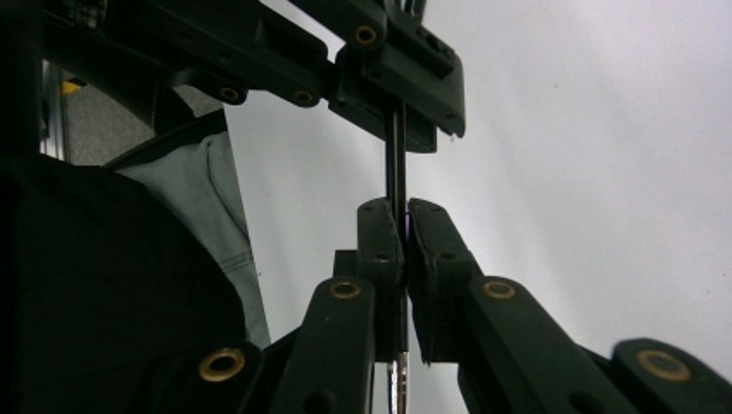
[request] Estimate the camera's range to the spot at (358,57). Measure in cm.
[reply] Around 11 cm
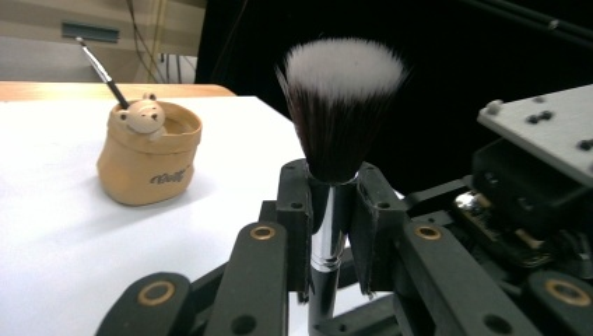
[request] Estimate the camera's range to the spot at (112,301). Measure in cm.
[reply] Around 20 cm
